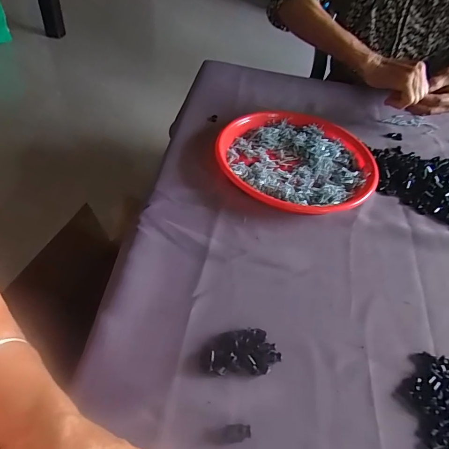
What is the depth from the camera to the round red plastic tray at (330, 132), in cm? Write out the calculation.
Opposite edges: (214, 144), (379, 180)
Real size parallel to the image plane ~ 25.8 cm
Apparent size = sqrt((379 - 214)**2 + (180 - 144)**2) = 169 px
Focal length ~ 350 px
Distance from the camera = focal length * real size / apparent size = 350 * 25.8 / 169 = 53.4 cm
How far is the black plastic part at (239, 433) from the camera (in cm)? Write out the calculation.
Opposite edges: (223, 433), (251, 433)
Real size parallel to the image plane ~ 2.3 cm
Apparent size = 251 - 223 = 28 px
Distance from the camera = focal length * real size / apparent size = 350 * 2.3 / 28 = 28.7 cm
